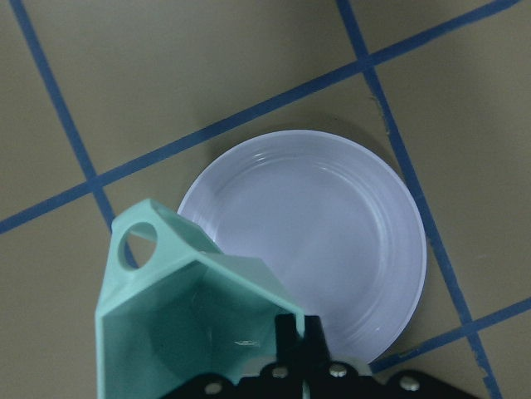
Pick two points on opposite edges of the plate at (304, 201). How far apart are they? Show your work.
Real size ≈ 18.7 cm
Edge pixels: (236, 146), (413, 309)
Apparent size = √((413 - 236)² + (309 - 146)²) = 241 px
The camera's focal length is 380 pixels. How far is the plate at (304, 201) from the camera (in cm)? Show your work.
Depth = focal length × real size / apparent size = 380 × 18.7 / 241 = 29.5 cm
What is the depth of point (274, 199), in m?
0.315
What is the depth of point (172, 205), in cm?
32.1
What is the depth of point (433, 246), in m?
0.321
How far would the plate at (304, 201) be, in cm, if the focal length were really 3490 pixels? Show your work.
Depth = focal length × real size / apparent size = 3490 × 18.7 / 241 = 270.8 cm
